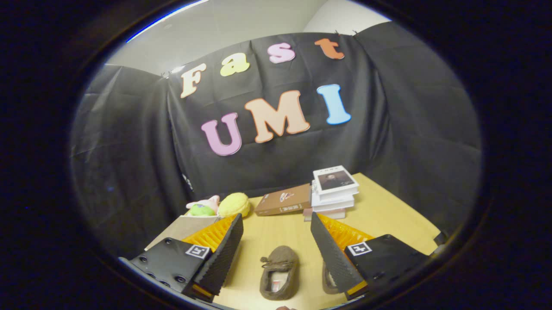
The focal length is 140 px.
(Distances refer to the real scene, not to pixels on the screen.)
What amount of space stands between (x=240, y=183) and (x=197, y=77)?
3.777 feet

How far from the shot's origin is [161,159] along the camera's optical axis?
0.838m

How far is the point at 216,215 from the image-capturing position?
2.218 feet

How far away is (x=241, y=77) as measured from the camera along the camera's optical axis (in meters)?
0.878

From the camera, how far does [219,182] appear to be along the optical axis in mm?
1089

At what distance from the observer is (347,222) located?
434 millimetres

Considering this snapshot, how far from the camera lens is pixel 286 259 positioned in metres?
0.281

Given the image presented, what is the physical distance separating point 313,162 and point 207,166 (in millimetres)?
841

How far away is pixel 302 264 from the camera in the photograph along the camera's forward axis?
0.295 meters

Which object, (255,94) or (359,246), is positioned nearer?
(359,246)

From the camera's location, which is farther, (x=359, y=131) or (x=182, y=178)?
(x=182, y=178)

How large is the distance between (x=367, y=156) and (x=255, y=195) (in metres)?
0.919

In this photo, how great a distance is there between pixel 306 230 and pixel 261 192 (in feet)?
2.170

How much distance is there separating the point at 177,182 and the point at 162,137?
0.451m

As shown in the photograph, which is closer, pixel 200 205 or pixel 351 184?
pixel 351 184

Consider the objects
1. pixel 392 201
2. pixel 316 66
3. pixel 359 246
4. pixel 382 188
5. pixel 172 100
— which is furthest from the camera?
pixel 172 100

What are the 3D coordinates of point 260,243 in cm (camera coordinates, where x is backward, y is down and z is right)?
(-42.8, 34.7, -6.9)

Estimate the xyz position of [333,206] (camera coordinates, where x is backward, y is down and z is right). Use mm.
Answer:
(-489, 201, 205)

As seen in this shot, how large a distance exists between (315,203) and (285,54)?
1.191m

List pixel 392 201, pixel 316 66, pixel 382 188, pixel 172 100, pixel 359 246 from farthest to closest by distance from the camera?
pixel 172 100, pixel 316 66, pixel 382 188, pixel 392 201, pixel 359 246

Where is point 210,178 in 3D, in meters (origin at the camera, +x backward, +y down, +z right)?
(-1.086, 0.176, -0.577)

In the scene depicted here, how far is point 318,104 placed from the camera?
87.6cm

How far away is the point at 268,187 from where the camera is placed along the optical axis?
106.0 cm
